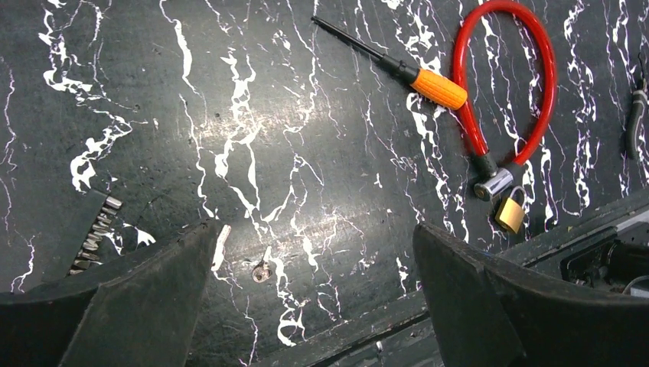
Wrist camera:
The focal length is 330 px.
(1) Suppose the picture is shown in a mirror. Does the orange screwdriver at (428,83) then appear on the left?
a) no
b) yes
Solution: b)
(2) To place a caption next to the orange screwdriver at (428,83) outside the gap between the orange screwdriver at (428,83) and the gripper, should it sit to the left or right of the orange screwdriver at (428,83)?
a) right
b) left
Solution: a)
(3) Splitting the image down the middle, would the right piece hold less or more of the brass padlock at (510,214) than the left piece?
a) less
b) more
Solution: b)
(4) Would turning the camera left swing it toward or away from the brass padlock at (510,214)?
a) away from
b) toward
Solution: a)
